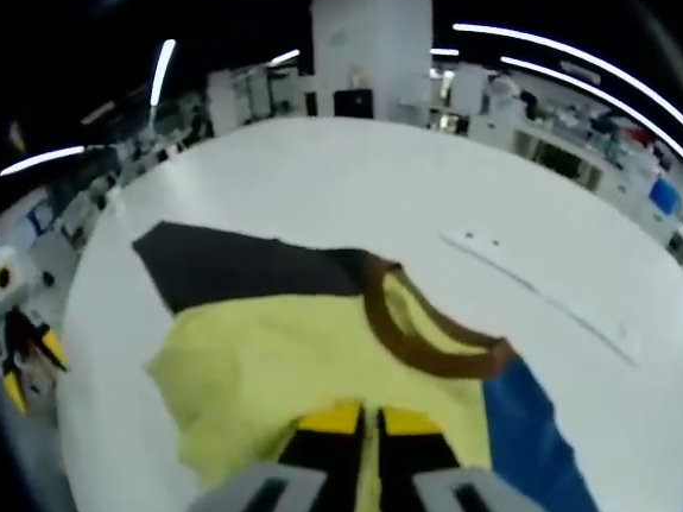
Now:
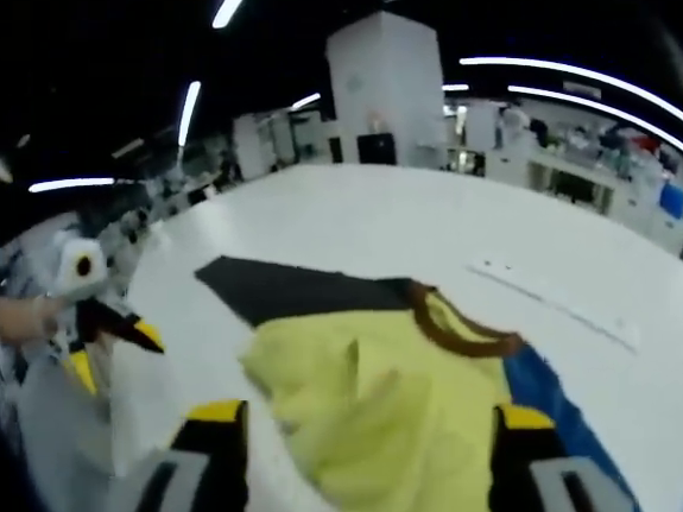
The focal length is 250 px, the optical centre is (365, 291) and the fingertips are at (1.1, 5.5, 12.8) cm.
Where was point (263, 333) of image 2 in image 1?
[179, 326]
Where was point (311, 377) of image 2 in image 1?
[222, 398]
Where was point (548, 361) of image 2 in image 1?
[539, 379]
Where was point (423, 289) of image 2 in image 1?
[382, 267]
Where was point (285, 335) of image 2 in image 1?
[199, 333]
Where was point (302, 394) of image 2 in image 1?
[202, 427]
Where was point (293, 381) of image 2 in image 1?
[201, 405]
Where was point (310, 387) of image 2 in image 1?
[214, 416]
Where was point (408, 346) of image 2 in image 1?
[353, 354]
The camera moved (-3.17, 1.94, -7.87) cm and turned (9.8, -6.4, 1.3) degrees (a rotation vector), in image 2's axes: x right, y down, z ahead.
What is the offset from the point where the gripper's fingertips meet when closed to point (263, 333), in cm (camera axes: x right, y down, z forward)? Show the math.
Same point in image 1: (179, 326)
Lens distortion: too large to triangulate
Depth ≈ 27.8 cm
Right of the camera ≈ -12.2 cm
Down from the camera ≈ 5.0 cm
From the fingertips = (right, down, depth) − fingertips = (-12.2, 5.0, 27.8) − (1.1, 5.5, 12.8) = (-13.3, -0.5, 15.0) cm
Between the fingers? no
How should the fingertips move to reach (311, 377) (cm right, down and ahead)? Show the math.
Same point in image 1: (222, 398)
Lens distortion: too large to triangulate
Depth ≈ 20.6 cm
Right of the camera ≈ -4.7 cm
Down from the camera ≈ 7.5 cm
From the fingertips = (right, down, depth) − fingertips = (-4.7, 7.5, 20.6) − (1.1, 5.5, 12.8) = (-5.8, 2.0, 7.8) cm
Between the fingers? no
